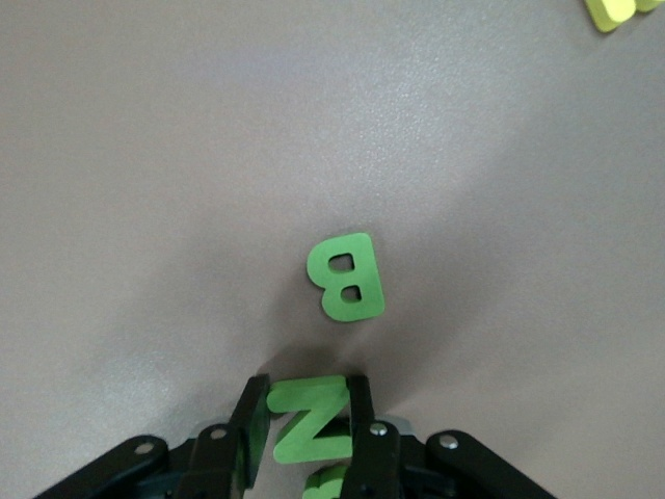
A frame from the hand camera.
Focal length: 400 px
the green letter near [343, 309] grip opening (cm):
2.2
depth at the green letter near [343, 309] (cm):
14.6
